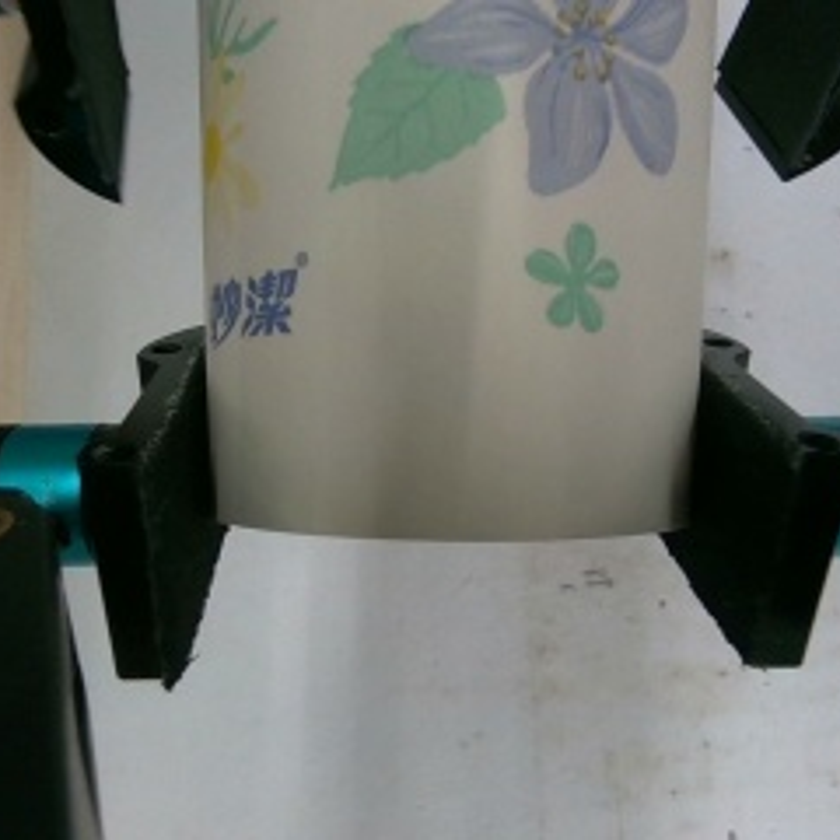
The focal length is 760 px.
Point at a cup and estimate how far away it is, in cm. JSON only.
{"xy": [460, 141], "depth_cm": 6.1}
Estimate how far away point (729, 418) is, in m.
0.08
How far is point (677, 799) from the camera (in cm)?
21.7
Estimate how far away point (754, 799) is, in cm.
21.9
